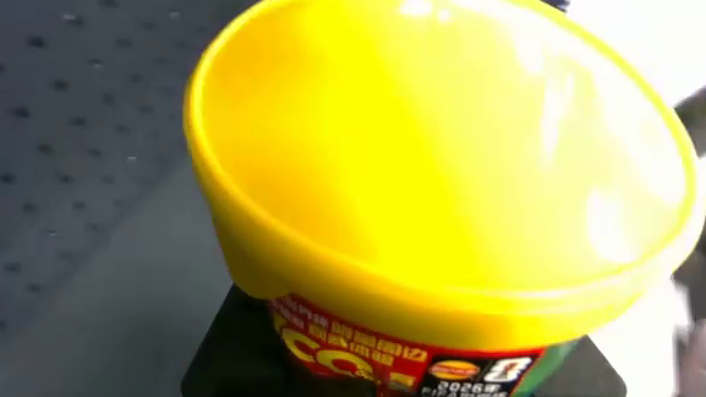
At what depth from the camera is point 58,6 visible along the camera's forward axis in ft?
0.674

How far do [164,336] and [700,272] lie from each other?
0.550 m

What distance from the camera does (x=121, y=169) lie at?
0.943ft

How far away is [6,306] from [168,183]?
133mm

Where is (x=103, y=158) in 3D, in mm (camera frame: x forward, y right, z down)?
(269, -168, -27)

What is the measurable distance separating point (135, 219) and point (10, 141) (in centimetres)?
10.6

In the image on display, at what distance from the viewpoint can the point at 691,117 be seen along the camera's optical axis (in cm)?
37.2

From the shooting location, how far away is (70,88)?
228 mm

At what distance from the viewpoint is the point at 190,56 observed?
1.038ft

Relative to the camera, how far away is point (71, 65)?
0.224 metres

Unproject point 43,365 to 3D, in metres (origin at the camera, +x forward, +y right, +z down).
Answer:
(0.228, -0.179, 0.097)

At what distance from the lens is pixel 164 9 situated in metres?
0.276

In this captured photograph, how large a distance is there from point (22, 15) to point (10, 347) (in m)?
0.185

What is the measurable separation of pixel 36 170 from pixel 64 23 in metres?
0.082

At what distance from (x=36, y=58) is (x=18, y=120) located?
3.3cm

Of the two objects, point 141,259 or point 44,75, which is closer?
point 44,75

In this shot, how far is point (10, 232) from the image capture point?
0.724 ft

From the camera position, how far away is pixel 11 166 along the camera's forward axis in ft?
0.691

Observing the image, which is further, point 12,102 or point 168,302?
point 168,302

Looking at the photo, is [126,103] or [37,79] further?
[126,103]

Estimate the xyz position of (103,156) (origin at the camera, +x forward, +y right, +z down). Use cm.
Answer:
(26.8, -16.8, -2.8)
